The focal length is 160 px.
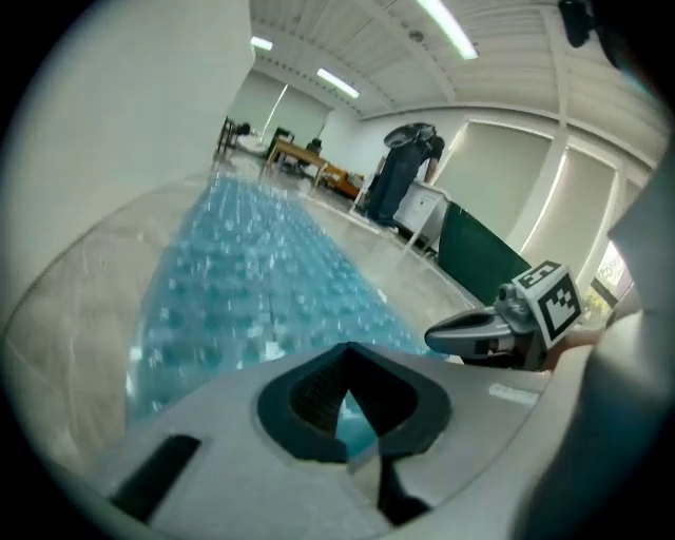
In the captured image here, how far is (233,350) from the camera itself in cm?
13.4

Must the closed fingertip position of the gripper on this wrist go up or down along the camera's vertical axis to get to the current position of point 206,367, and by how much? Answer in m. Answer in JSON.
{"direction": "down", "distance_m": 0.036}

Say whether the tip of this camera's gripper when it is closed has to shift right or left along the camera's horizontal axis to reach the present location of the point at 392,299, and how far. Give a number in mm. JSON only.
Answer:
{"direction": "right", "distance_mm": 125}

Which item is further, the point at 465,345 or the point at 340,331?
the point at 340,331

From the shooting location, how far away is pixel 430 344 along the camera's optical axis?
18.0 centimetres

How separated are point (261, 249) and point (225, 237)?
75mm

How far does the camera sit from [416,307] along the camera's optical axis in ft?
1.416

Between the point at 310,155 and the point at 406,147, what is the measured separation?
1403 mm

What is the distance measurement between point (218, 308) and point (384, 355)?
18.7cm

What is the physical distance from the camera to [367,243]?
0.777 metres

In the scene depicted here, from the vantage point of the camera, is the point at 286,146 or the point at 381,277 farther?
the point at 286,146

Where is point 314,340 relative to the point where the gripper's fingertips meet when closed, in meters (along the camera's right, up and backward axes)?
(-0.043, -0.038, -0.086)

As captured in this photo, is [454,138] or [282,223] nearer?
[282,223]

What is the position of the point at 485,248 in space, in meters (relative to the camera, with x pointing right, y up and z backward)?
(1.455, 0.223, -1.288)

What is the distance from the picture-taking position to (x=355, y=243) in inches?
26.34

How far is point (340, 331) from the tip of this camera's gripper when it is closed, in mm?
127

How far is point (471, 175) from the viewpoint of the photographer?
188.0cm

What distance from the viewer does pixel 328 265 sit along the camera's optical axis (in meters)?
0.383

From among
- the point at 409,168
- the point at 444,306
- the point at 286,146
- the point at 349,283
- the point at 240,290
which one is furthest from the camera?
the point at 286,146

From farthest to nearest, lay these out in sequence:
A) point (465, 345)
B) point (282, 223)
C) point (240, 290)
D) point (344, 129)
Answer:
point (344, 129), point (282, 223), point (240, 290), point (465, 345)

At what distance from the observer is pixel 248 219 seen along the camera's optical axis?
1.215ft

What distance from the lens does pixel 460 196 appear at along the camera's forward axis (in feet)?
6.771

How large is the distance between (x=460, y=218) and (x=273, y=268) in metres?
1.842

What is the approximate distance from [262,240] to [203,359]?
26.5 cm

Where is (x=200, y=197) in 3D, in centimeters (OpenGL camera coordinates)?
(-39.5, 20.3, -33.6)

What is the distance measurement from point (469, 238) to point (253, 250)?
186.9cm

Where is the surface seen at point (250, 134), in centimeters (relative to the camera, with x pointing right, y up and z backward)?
(-277.4, 412.6, -355.7)
